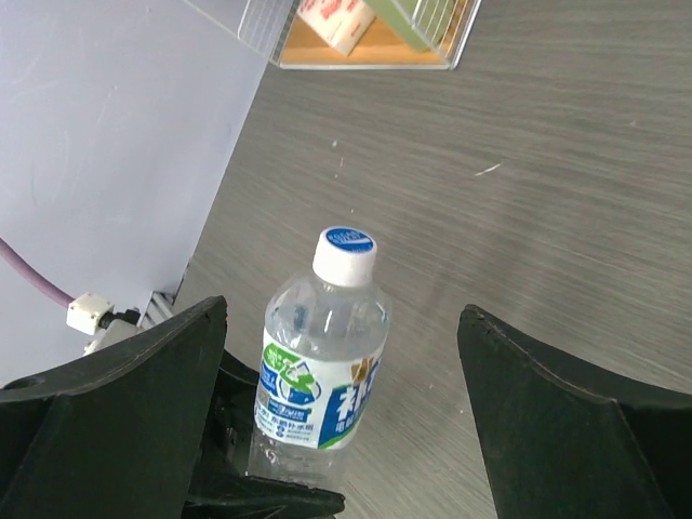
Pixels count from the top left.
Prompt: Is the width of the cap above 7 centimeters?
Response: no

